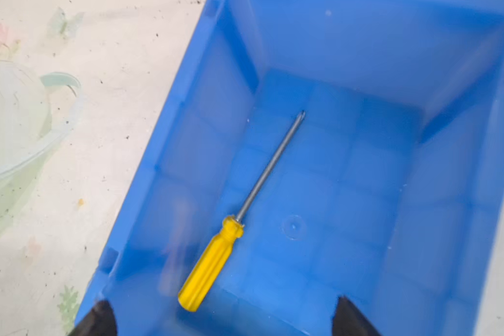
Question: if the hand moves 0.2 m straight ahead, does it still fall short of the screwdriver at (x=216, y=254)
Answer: No

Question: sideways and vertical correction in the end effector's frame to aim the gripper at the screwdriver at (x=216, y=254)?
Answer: 0.002 m to the left, 0.103 m down

